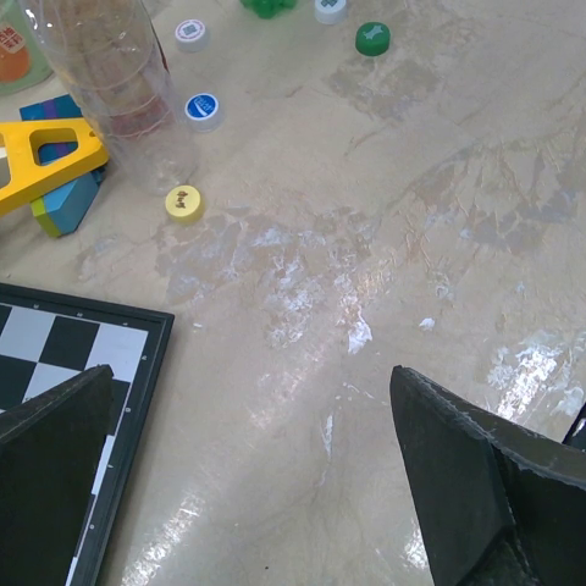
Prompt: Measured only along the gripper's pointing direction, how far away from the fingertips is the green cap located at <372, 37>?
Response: Estimated 361 millimetres.

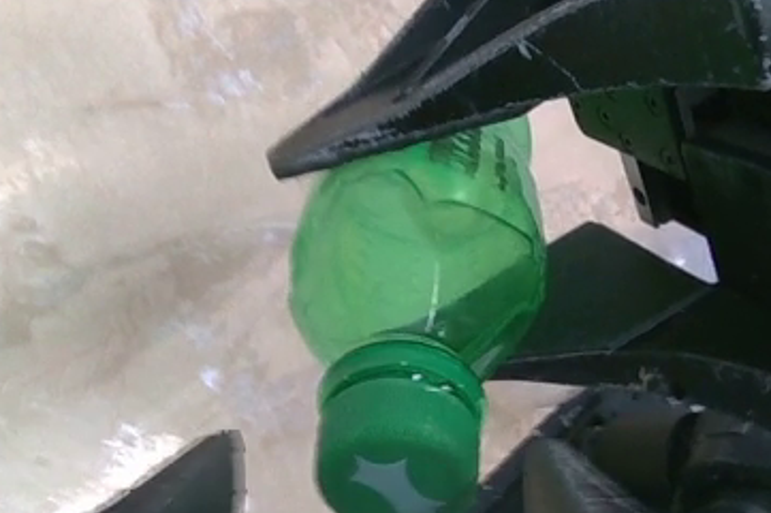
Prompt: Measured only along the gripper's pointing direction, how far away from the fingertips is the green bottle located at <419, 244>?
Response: Estimated 44 millimetres.

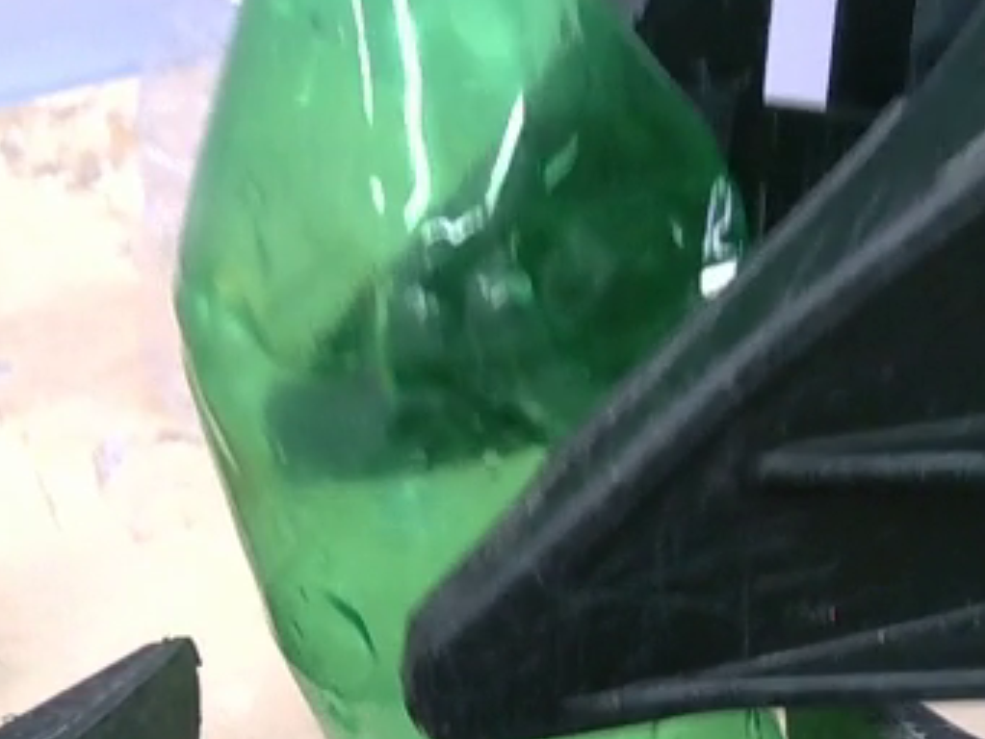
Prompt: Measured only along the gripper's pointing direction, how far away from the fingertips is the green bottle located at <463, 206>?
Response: Estimated 6 millimetres.

